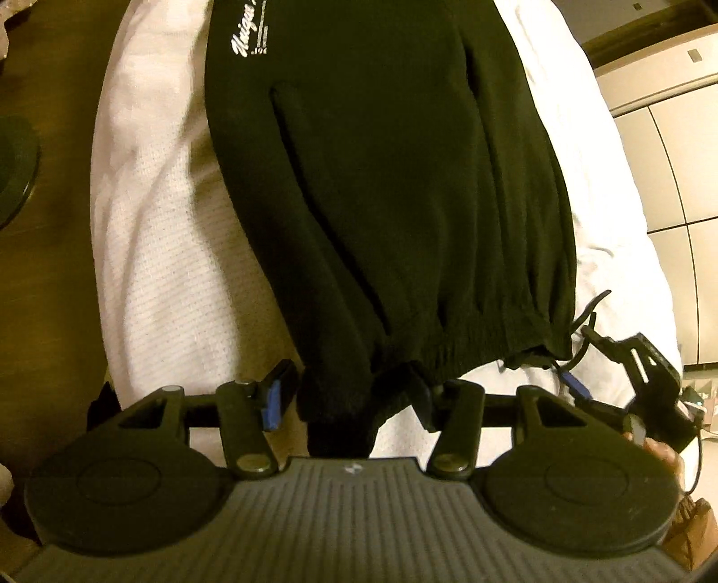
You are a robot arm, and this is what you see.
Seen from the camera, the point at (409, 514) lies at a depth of 0.05 metres.
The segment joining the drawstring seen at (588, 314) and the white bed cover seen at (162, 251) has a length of 0.40 metres.
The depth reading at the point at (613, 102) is 1.36 metres.
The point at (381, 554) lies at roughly 0.04 metres from the camera.
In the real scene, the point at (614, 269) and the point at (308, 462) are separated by 0.52 metres, point to point.
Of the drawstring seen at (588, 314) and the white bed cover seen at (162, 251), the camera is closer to the white bed cover.
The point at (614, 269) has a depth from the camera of 0.39 metres.
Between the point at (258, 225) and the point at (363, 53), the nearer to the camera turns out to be the point at (258, 225).
